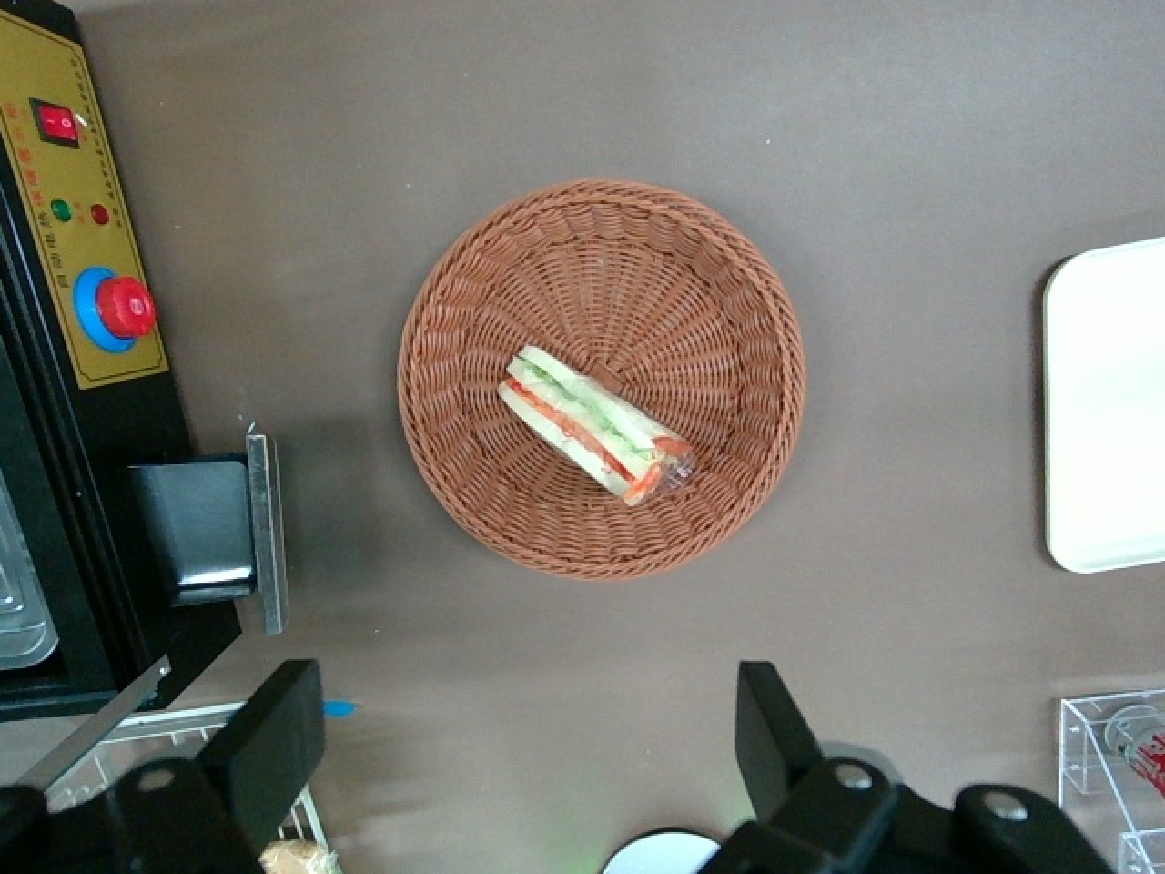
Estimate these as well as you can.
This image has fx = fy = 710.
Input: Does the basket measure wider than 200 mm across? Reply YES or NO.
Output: YES
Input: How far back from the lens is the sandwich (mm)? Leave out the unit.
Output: 475
